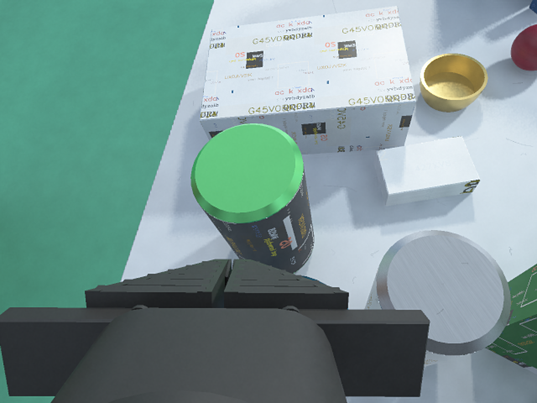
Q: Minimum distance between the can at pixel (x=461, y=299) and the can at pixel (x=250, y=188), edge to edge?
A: 5.7 centimeters.
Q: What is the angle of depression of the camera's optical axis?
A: 62 deg.
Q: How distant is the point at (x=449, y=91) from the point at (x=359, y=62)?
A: 10.3 centimeters.
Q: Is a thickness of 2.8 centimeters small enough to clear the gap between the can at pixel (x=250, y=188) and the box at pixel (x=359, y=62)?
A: Yes.
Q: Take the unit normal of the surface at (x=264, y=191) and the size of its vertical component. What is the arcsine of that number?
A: 90 deg.
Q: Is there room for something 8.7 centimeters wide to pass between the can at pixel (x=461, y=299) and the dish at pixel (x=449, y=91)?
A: Yes.
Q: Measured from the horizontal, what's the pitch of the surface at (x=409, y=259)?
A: 0 deg.
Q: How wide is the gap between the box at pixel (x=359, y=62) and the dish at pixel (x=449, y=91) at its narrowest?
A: 1.9 centimeters.
